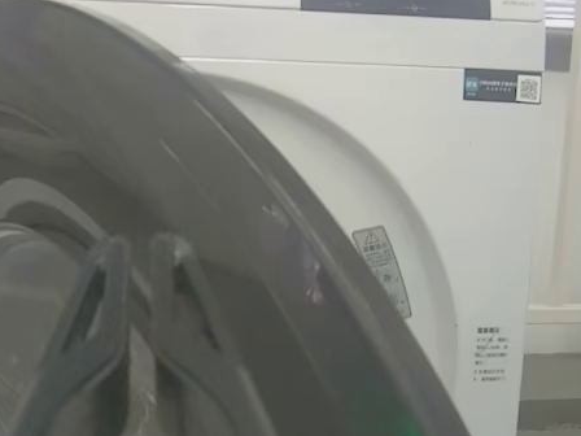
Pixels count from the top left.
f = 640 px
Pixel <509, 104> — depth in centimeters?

51.3

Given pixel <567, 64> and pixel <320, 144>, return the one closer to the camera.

pixel <320, 144>

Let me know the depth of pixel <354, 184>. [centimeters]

50.5

